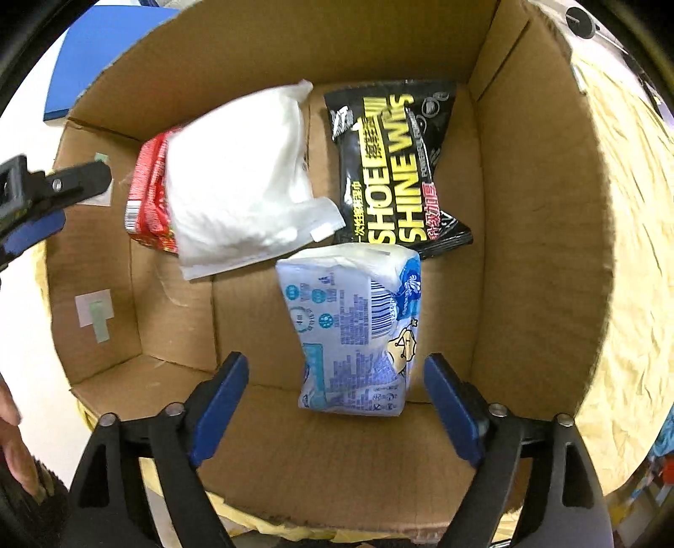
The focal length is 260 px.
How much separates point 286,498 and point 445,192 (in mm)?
204

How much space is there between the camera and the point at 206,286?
0.20 metres

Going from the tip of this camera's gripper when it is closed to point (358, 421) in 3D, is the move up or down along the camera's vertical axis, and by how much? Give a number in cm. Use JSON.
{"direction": "down", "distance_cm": 6.0}

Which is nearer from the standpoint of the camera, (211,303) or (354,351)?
(354,351)

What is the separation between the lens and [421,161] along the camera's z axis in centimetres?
14.2

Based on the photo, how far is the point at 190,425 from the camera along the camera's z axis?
0.06m

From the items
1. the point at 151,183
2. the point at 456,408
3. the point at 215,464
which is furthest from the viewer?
the point at 151,183

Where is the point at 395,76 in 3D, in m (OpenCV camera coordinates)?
(0.043, -0.156, 0.144)

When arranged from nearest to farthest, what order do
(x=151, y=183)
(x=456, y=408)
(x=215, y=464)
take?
(x=456, y=408)
(x=215, y=464)
(x=151, y=183)

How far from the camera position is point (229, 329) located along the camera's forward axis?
19.9cm

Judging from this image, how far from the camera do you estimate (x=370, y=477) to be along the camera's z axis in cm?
11.4

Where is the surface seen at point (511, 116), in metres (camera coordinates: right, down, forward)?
(0.103, -0.100, 0.104)

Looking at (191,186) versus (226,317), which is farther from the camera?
(226,317)

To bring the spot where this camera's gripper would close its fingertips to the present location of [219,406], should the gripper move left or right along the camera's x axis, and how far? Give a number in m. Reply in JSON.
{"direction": "left", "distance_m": 0.042}

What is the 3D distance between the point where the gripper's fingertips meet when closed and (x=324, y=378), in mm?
22

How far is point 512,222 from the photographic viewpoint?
0.412 feet

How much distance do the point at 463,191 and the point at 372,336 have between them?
110 millimetres

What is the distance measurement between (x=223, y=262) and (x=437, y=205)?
5.77 inches

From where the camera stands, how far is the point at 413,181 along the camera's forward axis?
145 mm

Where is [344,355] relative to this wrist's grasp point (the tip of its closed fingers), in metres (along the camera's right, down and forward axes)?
(0.002, 0.001, 0.006)

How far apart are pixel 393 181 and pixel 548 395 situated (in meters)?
0.15

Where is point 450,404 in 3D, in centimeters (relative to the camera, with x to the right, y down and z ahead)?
(3.9, 4.2, 7.8)

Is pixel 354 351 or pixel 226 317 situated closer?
pixel 354 351

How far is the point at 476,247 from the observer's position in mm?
153

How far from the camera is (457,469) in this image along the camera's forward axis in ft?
0.36

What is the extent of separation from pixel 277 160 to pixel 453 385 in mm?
149

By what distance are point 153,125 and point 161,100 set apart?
0.05 metres
